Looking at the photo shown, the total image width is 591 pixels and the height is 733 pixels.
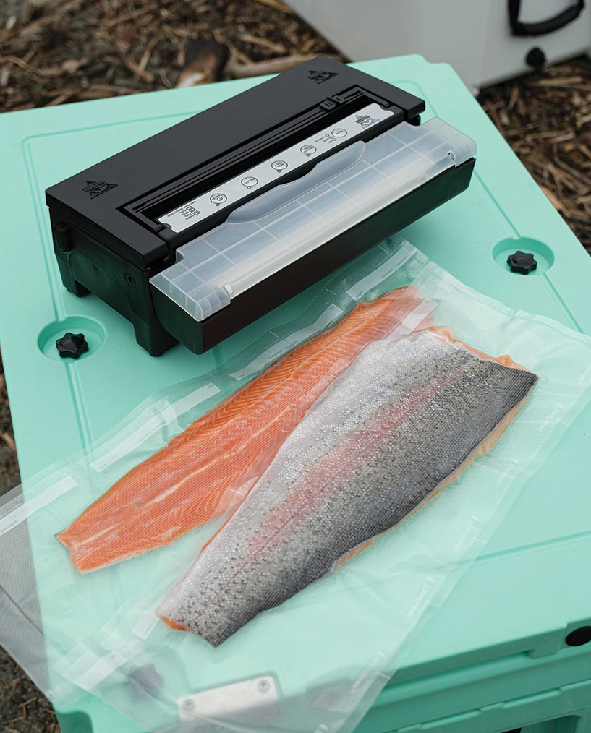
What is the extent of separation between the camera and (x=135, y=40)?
2517mm

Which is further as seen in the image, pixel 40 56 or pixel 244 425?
pixel 40 56

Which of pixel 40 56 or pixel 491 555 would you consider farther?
pixel 40 56

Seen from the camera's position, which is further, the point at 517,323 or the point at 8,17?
the point at 8,17

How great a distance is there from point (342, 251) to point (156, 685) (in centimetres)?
51

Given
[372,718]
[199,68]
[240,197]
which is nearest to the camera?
[372,718]

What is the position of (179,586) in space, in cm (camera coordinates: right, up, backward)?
(-11, -20, -78)

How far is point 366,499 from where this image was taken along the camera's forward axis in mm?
822

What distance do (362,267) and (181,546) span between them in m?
0.44

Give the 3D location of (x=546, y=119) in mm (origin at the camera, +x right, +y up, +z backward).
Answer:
(630, 620, -2207)

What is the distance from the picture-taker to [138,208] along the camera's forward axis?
3.19 feet

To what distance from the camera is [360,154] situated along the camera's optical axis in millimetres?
1061

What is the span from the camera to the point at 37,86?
236cm

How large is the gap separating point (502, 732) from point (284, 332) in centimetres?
50

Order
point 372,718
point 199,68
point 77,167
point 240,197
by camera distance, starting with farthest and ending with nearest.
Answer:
point 199,68 > point 77,167 > point 240,197 > point 372,718

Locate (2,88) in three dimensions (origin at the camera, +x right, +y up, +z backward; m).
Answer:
(-0.79, 0.75, -2.35)

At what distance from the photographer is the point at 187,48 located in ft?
7.84

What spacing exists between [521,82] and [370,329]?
154cm

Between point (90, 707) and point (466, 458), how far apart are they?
16.5 inches

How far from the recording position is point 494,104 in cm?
224

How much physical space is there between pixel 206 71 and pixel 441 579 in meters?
1.84

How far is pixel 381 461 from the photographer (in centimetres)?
84

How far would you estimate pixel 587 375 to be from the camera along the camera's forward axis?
38.0 inches
